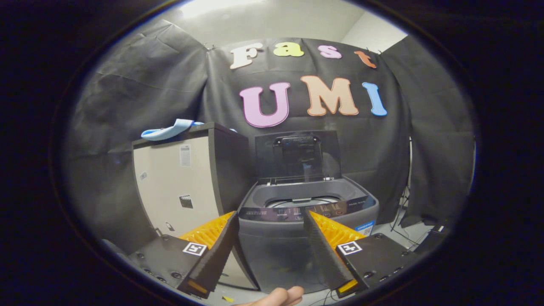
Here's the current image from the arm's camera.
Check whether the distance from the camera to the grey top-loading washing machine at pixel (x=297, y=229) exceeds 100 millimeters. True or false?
True.
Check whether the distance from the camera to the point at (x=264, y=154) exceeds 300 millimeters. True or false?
True.
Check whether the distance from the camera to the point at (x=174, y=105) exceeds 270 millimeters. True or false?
True.
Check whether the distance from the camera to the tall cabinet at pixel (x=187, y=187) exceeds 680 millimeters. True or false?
False.
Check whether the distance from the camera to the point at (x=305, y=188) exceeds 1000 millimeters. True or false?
False.
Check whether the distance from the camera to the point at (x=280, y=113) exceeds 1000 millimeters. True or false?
False.
